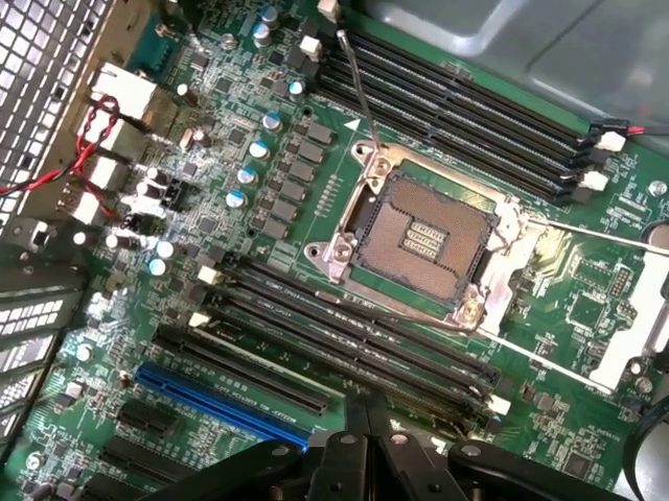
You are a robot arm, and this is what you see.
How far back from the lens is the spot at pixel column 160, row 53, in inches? approx. 7.8 in
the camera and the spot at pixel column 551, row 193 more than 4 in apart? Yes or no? yes
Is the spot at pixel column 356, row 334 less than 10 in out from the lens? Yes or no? yes
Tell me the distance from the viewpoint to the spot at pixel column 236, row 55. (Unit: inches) approx. 8.0 in
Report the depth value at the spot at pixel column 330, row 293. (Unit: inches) approx. 8.1 in
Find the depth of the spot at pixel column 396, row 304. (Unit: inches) approx. 8.1 in
